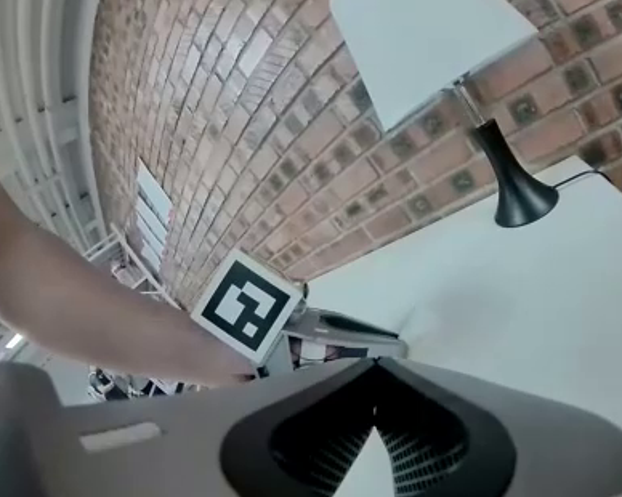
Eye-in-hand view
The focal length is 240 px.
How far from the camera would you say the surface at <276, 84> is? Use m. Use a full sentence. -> The camera sees the surface at <276, 84> at a depth of 0.480 m.
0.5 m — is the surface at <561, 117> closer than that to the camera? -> yes
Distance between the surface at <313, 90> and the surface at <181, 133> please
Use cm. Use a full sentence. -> The direct distance between the surface at <313, 90> and the surface at <181, 133> works out to 55.6 cm.
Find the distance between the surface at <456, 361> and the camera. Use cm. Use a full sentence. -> The surface at <456, 361> has a depth from the camera of 17.8 cm.
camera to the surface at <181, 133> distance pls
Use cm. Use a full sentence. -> Measured from the camera, the surface at <181, 133> is 77.1 cm away.
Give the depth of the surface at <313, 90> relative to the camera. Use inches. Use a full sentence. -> The camera is separated from the surface at <313, 90> by 17.4 in.
